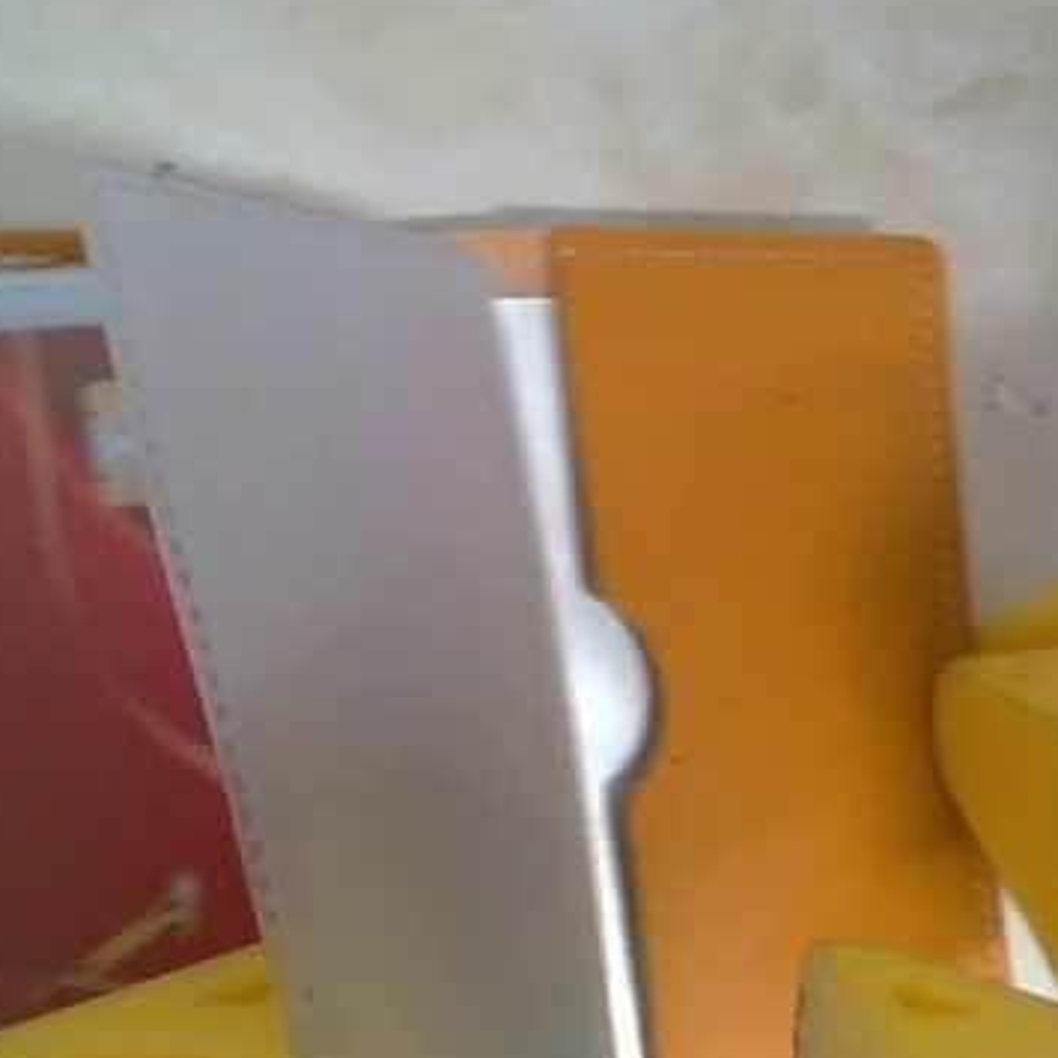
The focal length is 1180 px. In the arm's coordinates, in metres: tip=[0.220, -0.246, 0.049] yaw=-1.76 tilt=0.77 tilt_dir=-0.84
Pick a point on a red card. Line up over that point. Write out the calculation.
Red card: at (40, 838)
Going straight down, the gripper lands at: (419, 924)
Error right in the picture ≈ -0.039 m
Error up in the picture ≈ 0.012 m
Picture right, in the arm's axes = (cos(yaw), sin(yaw)) = (cos(-1.76), sin(-1.76)) = (-0.188, -0.982)
Picture up, in the arm's axes = (-sin(yaw), cos(yaw)) = (0.982, -0.188)
Move = error right × picture right + error up × picture up = -0.039 × (-0.188, -0.982) + 0.012 × (0.982, -0.188) = (0.019, 0.036) m
Target = tip + move = (0.220, -0.246) + (0.019, 0.036) = (0.239, -0.210) m
Distance to move = √(0.019² + 0.036²) = 0.041 m
Lined up already (within 0.02 m)? 0.041 ≥ 0.02, so no
